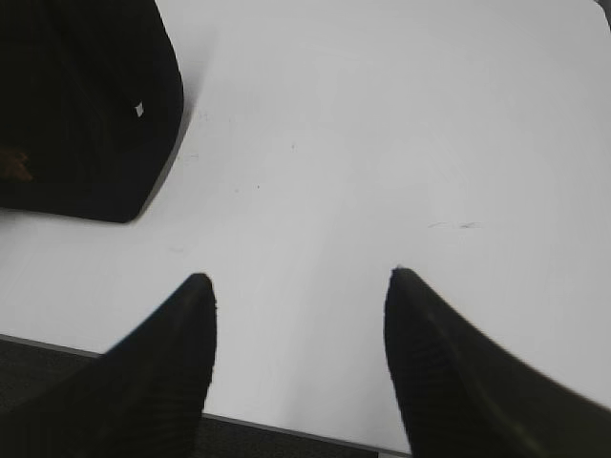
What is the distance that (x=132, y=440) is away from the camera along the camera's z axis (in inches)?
2.51

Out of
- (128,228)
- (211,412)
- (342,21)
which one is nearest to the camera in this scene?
(211,412)

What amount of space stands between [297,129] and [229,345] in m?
0.228

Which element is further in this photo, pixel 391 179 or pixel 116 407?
pixel 391 179

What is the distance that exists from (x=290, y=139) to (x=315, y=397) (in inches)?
9.67

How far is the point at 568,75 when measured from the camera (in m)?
0.517

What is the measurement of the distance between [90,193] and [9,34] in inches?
5.16

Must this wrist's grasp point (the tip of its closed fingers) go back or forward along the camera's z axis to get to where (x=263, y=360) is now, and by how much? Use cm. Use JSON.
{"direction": "forward", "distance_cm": 21.4}

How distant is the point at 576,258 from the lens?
0.381 metres

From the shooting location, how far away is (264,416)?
314 millimetres

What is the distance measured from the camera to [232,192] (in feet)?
1.394

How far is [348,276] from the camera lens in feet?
1.223

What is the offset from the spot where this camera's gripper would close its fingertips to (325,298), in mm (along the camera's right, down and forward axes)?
(15, 42, 241)

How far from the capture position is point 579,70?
52.3 cm

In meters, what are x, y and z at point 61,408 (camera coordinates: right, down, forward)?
(-0.034, 0.027, 0.065)

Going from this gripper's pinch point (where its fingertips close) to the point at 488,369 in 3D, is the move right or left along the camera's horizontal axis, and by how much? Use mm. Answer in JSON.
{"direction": "right", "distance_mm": 30}

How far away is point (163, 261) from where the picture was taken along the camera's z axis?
383 mm

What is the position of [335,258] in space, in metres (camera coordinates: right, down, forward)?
(0.023, 0.038, 0.383)

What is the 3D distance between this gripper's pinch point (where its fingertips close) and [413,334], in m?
0.033

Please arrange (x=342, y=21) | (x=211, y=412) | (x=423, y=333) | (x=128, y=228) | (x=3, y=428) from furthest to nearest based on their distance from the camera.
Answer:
1. (x=342, y=21)
2. (x=128, y=228)
3. (x=211, y=412)
4. (x=423, y=333)
5. (x=3, y=428)

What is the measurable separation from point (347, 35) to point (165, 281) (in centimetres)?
36.5

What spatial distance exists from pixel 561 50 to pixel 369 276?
15.03 inches

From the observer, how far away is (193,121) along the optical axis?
481 millimetres

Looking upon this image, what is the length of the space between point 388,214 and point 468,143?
0.121m

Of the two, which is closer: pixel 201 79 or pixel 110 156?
pixel 110 156

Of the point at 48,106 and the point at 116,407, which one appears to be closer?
the point at 116,407

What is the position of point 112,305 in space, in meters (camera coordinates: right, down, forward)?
(-0.150, 0.072, 0.361)
